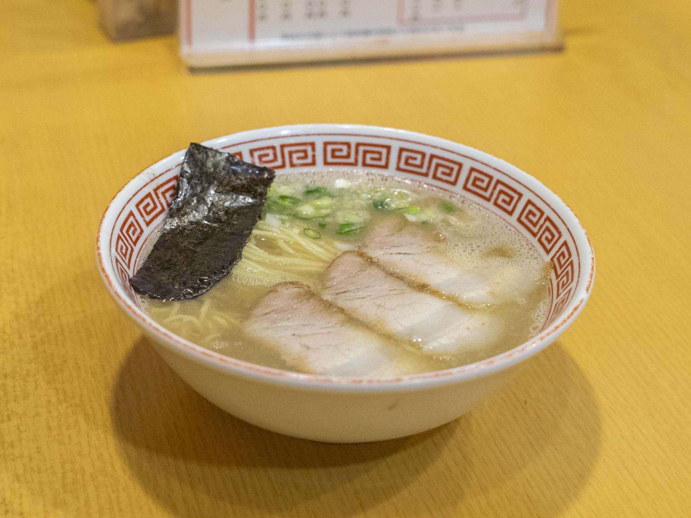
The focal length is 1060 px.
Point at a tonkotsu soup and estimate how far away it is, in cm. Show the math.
Location: (368, 281)
Edge pixels: (143, 297), (547, 270)
Apparent size = sqrt((547 - 143)**2 + (297 - 270)**2) = 405 px
True size ~ 17.5 cm
Distance = focal length * true size / apparent size = 1060 * 17.5 / 405 = 45.8 cm
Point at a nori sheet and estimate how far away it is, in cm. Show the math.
Location: (205, 225)
Edge pixels: (161, 298), (240, 160)
Apparent size = sqrt((240 - 161)**2 + (298 - 160)**2) = 159 px
True size ~ 7.2 cm
Distance = focal length * true size / apparent size = 1060 * 7.2 / 159 = 48.0 cm
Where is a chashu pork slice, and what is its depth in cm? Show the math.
Location: (405, 308)
Edge pixels: (324, 274), (495, 342)
Apparent size = sqrt((495 - 324)**2 + (342 - 274)**2) = 184 px
True size ~ 7.7 cm
Distance = focal length * true size / apparent size = 1060 * 7.7 / 184 = 44.4 cm
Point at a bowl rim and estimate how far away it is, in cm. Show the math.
Location: (355, 383)
Edge pixels: (99, 272), (593, 279)
Apparent size = sqrt((593 - 99)**2 + (279 - 272)**2) = 494 px
True size ~ 17.5 cm
Distance = focal length * true size / apparent size = 1060 * 17.5 / 494 = 37.6 cm
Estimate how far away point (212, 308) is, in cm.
44.6
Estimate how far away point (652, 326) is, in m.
0.499
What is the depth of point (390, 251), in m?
0.490
